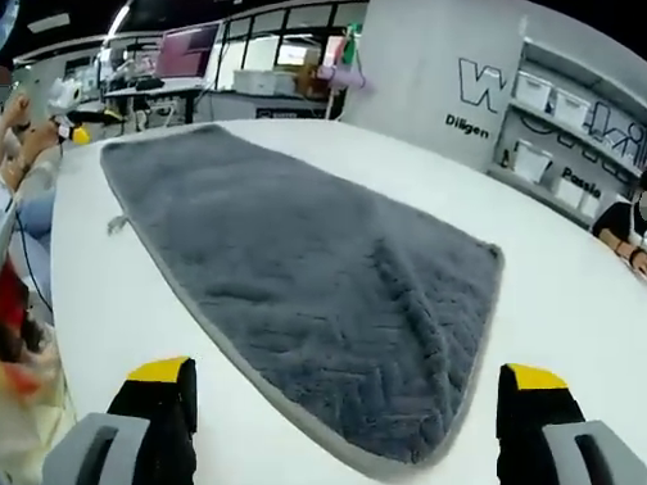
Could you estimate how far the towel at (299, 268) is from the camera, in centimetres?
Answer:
23.5 centimetres
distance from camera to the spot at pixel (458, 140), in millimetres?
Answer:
2278 millimetres
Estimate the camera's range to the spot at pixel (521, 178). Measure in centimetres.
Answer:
159.0 centimetres
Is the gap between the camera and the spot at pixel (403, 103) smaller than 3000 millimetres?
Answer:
yep
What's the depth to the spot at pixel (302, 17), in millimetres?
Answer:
3171 millimetres
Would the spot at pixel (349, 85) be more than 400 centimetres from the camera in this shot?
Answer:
nope
